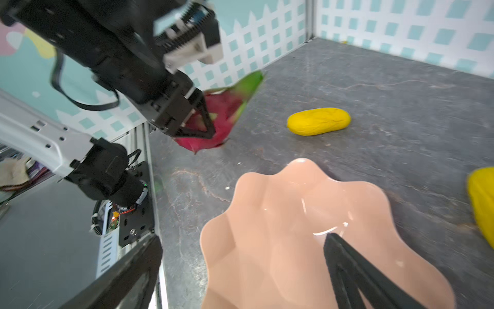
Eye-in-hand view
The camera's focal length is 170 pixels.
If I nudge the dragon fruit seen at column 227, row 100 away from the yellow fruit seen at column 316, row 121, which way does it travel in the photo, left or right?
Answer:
Left
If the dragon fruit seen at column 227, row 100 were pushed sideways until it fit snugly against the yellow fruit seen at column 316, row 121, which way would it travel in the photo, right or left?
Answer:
Right
